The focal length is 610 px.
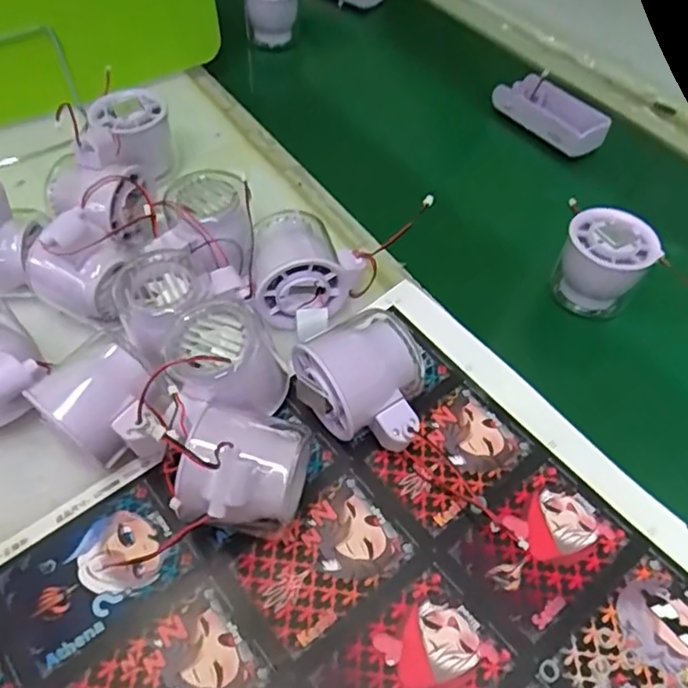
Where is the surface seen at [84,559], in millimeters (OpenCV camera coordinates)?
(-132, 110, 310)

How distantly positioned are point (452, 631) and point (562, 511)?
0.294 ft

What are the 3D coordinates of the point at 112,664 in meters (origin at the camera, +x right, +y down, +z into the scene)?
(-0.107, 0.148, 0.282)

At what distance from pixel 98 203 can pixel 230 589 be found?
0.890 feet

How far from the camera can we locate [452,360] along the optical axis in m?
0.389

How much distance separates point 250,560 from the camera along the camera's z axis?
314 mm

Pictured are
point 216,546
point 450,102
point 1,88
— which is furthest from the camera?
point 450,102

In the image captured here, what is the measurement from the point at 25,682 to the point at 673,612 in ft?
1.015

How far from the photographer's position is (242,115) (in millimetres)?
589

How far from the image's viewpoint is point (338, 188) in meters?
0.893

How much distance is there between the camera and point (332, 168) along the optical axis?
873 millimetres

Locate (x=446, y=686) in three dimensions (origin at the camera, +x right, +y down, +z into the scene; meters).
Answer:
(0.047, 0.157, 0.279)

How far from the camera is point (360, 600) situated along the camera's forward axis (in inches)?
11.94

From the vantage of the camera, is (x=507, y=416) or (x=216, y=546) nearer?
(x=216, y=546)

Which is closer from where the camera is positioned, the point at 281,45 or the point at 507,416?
the point at 507,416

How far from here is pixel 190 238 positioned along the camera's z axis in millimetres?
403

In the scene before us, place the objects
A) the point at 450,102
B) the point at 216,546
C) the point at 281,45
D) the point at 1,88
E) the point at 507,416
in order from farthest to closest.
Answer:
the point at 450,102 > the point at 281,45 > the point at 1,88 > the point at 507,416 > the point at 216,546

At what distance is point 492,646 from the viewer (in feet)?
0.955

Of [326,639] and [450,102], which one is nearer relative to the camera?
[326,639]

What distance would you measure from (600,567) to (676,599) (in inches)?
1.47

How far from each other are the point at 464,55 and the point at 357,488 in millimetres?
658

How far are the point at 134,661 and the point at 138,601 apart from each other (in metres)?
0.027

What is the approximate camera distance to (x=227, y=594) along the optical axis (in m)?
0.303
